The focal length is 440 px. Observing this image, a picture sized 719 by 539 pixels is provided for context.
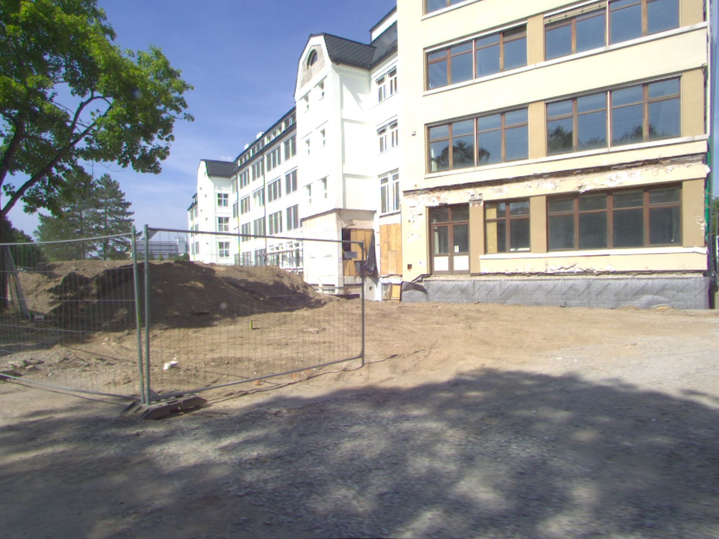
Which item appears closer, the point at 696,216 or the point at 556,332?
the point at 556,332

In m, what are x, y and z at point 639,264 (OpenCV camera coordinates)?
(11.73, -0.18, 18.47)

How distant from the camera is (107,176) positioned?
68.9 m

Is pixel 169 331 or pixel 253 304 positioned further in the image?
pixel 253 304

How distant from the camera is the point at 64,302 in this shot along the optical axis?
51.8 ft

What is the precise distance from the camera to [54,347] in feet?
28.8

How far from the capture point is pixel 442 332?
35.6 feet

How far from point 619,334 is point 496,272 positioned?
11635mm

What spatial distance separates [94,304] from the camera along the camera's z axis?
15.4 m

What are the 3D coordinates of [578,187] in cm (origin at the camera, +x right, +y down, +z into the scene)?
(972, -352, 1969)

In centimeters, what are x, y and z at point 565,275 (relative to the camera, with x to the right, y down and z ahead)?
(935, 25, 2005)

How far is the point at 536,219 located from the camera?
20669 millimetres

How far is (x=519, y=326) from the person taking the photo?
11.4 meters

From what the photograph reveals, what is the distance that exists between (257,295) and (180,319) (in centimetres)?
616

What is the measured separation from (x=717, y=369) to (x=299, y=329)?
8.05 metres

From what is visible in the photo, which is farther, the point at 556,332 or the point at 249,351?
the point at 556,332

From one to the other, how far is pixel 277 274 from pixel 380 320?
507 inches

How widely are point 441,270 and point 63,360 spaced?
1841 centimetres

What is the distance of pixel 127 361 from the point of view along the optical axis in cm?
737

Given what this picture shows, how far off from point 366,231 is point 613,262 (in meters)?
20.6

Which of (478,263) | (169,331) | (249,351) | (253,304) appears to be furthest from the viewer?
(478,263)

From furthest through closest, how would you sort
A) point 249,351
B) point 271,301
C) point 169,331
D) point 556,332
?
point 271,301 → point 169,331 → point 556,332 → point 249,351

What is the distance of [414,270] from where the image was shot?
23.9 metres
